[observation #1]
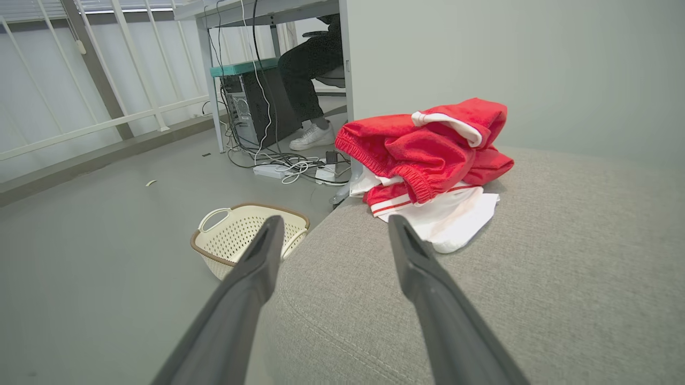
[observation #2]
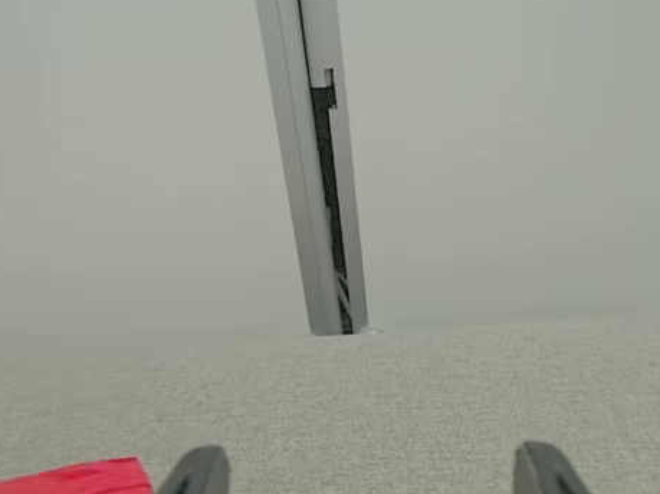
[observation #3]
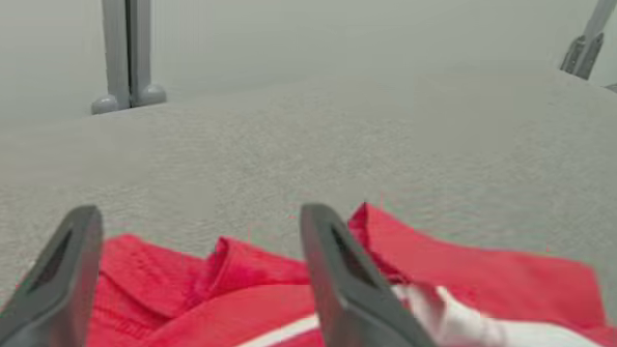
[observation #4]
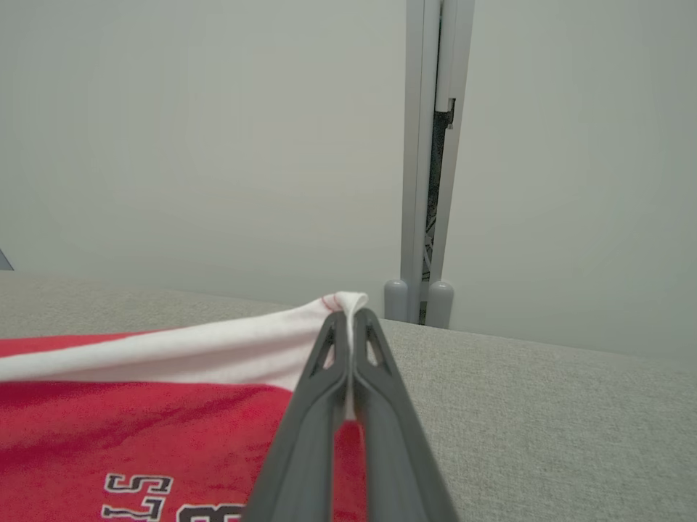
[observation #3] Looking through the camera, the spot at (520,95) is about 58.9 centimetres away.
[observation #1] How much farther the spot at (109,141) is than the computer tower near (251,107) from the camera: 31.0 centimetres.
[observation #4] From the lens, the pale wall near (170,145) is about 56.5 centimetres away.
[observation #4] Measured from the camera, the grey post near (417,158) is 48.6 centimetres away.
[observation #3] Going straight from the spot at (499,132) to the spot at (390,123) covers 10.4 centimetres.
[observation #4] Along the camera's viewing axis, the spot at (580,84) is 39.9 centimetres out.
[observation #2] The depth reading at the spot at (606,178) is 71.1 centimetres.
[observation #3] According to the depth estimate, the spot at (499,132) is 48.8 centimetres from the camera.
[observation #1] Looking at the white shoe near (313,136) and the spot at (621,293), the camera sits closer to the spot at (621,293).
